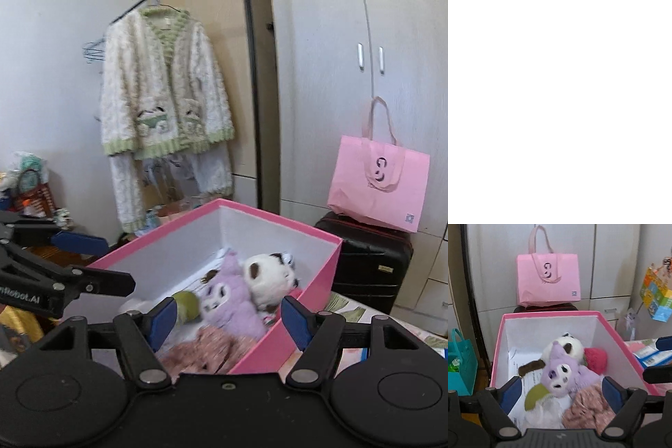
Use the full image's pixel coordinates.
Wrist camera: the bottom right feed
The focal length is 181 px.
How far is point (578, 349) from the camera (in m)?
0.35
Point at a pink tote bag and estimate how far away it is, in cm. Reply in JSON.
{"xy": [548, 283], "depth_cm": 86.9}
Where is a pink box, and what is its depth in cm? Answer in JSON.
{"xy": [616, 343], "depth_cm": 31.1}
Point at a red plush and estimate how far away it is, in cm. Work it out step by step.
Location: (595, 357)
Edges: (585, 361), (607, 361)
Size in pixels = 607 - 585 = 22 px
Actual size ~ 4.5 cm
Depth = focal length * actual size / size in pixels = 181 * 4.5 / 22 = 37.0 cm
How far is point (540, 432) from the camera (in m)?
0.06
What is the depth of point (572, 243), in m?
0.91
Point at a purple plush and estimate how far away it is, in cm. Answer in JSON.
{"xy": [560, 374], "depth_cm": 30.1}
